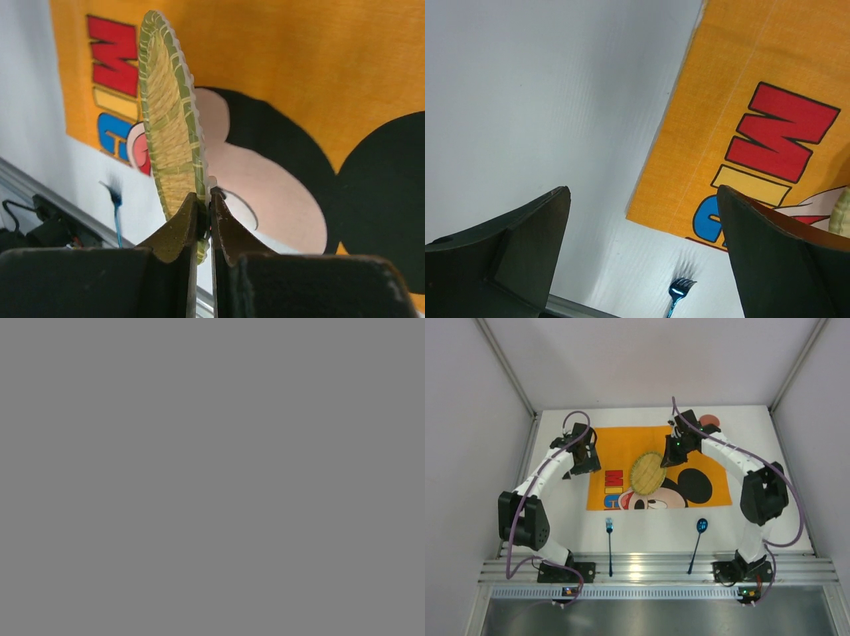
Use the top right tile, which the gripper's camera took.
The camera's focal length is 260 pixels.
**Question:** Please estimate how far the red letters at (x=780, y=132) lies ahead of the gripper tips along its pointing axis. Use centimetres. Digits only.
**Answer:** 8.7

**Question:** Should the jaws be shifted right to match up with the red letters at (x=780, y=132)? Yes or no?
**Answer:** Yes.

